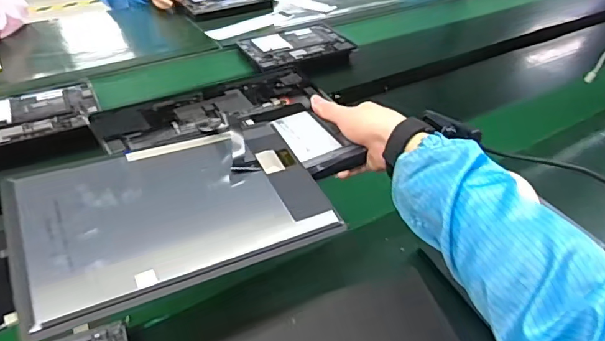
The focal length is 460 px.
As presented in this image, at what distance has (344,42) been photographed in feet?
3.703

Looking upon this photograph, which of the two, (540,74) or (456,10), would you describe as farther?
(456,10)

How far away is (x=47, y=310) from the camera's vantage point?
313mm

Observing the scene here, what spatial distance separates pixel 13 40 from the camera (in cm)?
120.2

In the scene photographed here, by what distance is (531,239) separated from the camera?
0.336 meters

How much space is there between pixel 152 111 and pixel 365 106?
9.14 inches

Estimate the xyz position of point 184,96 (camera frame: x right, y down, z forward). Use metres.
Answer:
(-0.132, -0.083, 0.524)

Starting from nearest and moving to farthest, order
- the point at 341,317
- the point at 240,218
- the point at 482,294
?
1. the point at 482,294
2. the point at 240,218
3. the point at 341,317

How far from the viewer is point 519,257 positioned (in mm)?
337

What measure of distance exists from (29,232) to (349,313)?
0.291 metres

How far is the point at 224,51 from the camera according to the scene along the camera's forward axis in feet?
3.782

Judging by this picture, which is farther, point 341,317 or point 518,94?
point 518,94

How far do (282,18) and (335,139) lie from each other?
2.878 feet

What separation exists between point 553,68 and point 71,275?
1307mm

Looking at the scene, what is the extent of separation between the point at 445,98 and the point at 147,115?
3.922 ft

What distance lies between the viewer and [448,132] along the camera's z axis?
1.460 feet

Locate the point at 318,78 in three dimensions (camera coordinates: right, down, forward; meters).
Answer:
(0.040, -0.223, 1.112)

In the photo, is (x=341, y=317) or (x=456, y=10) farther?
(x=456, y=10)

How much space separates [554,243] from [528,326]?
6.3cm

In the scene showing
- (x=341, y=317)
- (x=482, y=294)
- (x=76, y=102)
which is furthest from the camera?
(x=76, y=102)

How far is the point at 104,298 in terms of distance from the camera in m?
0.326

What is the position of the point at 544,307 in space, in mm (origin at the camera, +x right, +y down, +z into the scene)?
(172, 96, 315)

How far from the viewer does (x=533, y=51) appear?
127.2 cm
